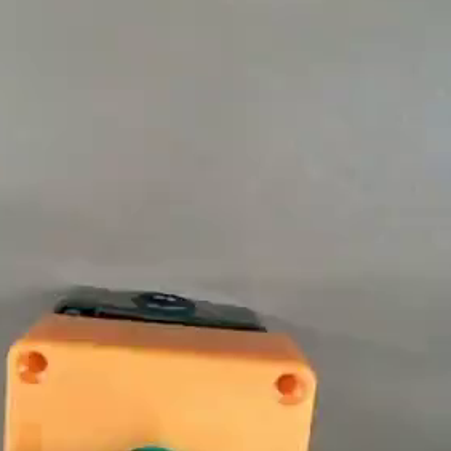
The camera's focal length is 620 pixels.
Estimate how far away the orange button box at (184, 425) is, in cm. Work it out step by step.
Actual span ≈ 7.9 cm
Edge pixels: (6, 420), (311, 430)
Span in pixels = √((311 - 6)² + (430 - 420)²) = 305 px
Distance from the camera = focal length · actual span / span in pixels = 620 · 7.9 / 305 = 16.1 cm
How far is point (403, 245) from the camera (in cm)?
22.6
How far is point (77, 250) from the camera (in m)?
0.226
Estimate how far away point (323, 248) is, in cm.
22.6
